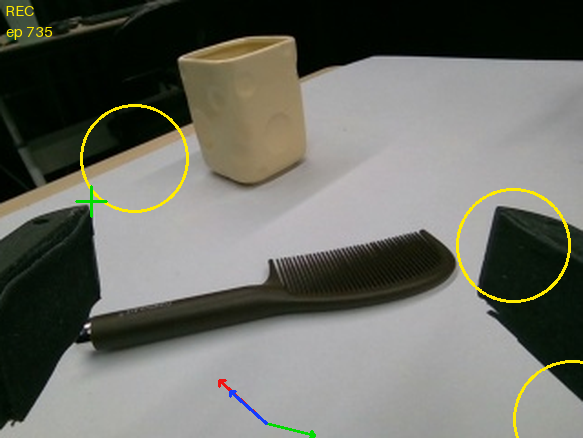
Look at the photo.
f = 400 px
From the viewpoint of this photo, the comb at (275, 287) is 0.224 m away.
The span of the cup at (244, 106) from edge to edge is 0.096 m.
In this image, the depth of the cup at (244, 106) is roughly 0.309 m.
